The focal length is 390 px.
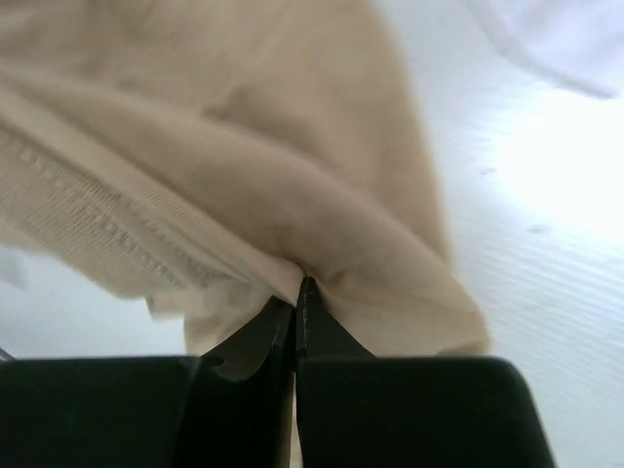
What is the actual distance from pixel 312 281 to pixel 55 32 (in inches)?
7.81

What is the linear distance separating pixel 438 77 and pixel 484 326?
12.3cm

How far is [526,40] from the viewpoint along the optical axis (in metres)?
0.172

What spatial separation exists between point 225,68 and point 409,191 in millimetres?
113

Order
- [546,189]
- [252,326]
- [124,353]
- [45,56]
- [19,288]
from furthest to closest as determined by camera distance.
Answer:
[19,288], [124,353], [45,56], [546,189], [252,326]

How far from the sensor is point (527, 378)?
0.599 ft

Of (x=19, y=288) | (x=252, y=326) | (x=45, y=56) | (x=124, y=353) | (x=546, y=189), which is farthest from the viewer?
(x=19, y=288)

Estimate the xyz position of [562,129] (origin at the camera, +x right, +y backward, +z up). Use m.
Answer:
(0.111, -0.171, 0.048)

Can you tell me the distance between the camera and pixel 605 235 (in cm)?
16.8

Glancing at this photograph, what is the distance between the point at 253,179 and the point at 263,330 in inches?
3.80

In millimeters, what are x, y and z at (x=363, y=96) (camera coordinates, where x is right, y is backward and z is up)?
(25, -194, 71)

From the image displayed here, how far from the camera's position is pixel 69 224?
0.556 ft

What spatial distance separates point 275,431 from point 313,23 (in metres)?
0.193

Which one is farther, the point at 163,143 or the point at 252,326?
the point at 163,143

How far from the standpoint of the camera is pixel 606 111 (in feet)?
0.540

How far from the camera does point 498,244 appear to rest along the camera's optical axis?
0.183 meters

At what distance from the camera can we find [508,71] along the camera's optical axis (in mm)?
176

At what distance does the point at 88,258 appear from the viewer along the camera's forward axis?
0.175 meters

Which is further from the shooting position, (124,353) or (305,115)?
(124,353)

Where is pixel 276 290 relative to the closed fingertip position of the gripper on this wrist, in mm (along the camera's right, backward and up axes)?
(-7, 21, 2)

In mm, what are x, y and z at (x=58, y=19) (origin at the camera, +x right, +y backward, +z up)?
(-137, -205, 117)

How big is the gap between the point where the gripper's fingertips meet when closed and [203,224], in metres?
0.049

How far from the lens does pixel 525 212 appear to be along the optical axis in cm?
17.8

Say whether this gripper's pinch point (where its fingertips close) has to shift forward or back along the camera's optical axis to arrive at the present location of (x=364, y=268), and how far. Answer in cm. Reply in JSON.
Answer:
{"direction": "forward", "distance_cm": 3.0}

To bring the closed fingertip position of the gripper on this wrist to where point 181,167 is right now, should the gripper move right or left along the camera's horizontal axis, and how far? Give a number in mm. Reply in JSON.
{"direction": "left", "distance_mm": 55}
